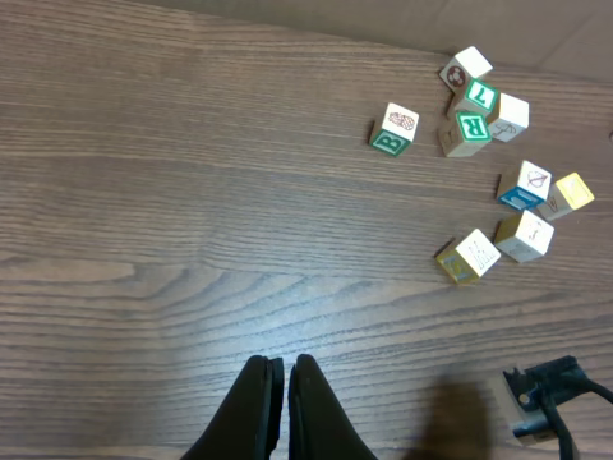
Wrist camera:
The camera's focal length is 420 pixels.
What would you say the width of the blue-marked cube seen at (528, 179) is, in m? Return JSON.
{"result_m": 0.043}

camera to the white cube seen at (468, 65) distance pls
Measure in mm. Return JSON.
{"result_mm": 403}

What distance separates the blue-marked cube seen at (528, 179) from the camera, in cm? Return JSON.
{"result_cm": 36.9}

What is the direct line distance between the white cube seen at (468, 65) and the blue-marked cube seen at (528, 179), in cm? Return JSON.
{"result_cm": 12.6}

